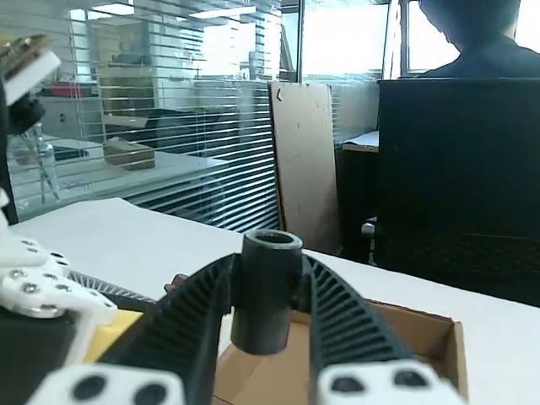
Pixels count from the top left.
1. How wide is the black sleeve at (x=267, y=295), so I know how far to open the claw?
The true width of the black sleeve at (x=267, y=295) is 1.6 centimeters.
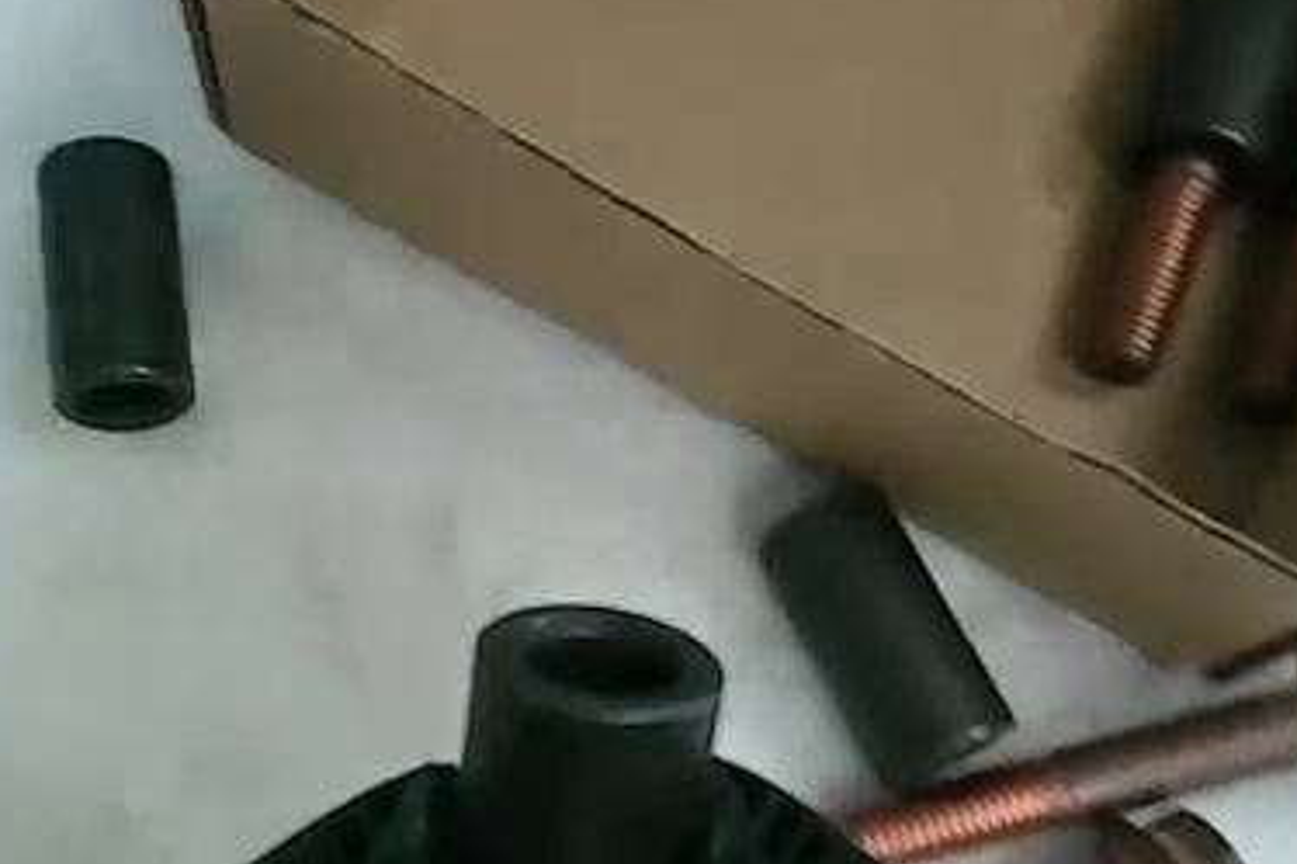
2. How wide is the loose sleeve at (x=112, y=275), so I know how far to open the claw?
The true width of the loose sleeve at (x=112, y=275) is 1.7 centimeters.
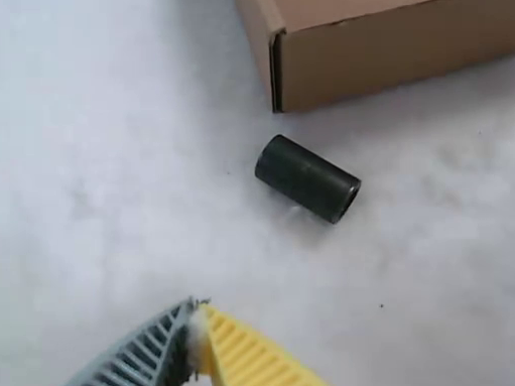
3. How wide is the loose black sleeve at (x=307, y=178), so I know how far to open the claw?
The true width of the loose black sleeve at (x=307, y=178) is 1.9 centimeters.
